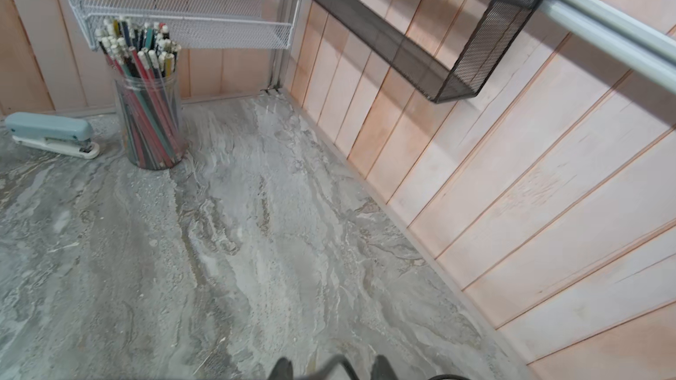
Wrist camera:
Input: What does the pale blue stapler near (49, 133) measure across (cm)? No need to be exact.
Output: About 5 centimetres, judging by the image.
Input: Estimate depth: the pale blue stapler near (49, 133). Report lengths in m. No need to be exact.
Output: Maybe 0.42 metres.
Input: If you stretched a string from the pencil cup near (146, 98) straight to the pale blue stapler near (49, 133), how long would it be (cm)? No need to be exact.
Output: Approximately 16 centimetres.
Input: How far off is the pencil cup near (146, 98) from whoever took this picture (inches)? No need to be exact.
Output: The pencil cup near (146, 98) sits about 16 inches away.
